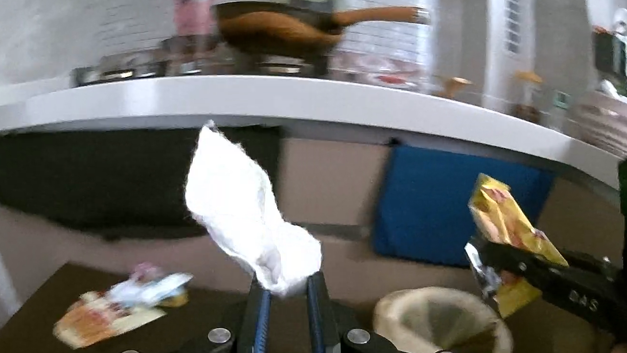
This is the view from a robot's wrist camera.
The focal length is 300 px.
As for the pale round bin and the crumpled white tissue, the farther away is the pale round bin.
The straight-line distance between the crumpled white tissue at [248, 213] and the pale round bin at [444, 333] is 50 cm.
End to end, the crumpled white tissue spans about 7 cm.
